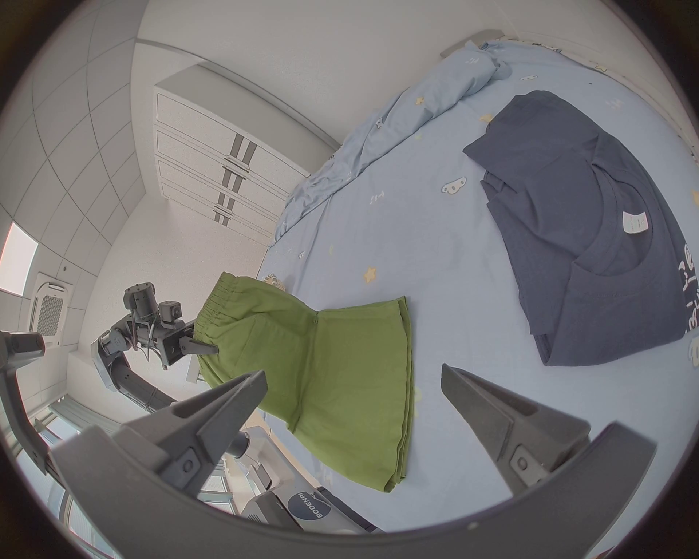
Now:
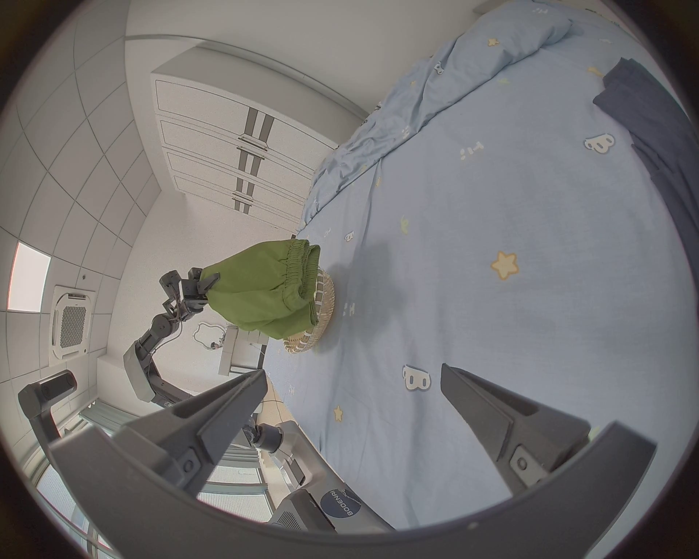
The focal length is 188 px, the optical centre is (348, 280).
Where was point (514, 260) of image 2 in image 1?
[374, 272]
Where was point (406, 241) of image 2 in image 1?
[329, 260]
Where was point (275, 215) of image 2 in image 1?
[251, 230]
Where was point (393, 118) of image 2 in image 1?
[342, 163]
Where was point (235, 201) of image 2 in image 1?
[216, 213]
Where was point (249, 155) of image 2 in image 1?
[232, 174]
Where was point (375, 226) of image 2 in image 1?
[316, 248]
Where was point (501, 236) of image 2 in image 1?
[372, 257]
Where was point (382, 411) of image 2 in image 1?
hidden
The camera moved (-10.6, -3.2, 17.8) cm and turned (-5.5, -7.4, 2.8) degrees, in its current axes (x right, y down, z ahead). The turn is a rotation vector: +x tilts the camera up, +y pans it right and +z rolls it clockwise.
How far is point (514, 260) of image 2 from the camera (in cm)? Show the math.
Same point in image 1: (374, 272)
Lens distortion: too large to triangulate
Depth by eye ≈ 18.4 cm
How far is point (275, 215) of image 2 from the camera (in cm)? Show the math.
Same point in image 1: (251, 230)
Lens distortion: too large to triangulate
Depth by eye ≈ 210.2 cm
